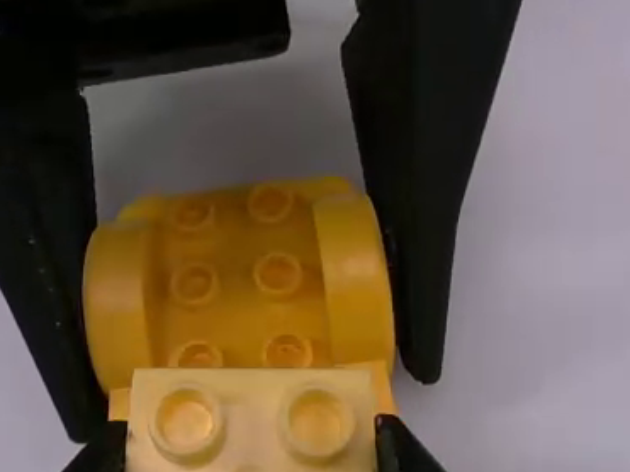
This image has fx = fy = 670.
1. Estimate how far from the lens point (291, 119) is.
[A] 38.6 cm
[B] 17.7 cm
B
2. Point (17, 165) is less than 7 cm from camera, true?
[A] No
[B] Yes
A
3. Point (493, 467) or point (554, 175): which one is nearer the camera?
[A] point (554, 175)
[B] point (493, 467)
B
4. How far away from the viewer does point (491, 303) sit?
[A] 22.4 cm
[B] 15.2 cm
B
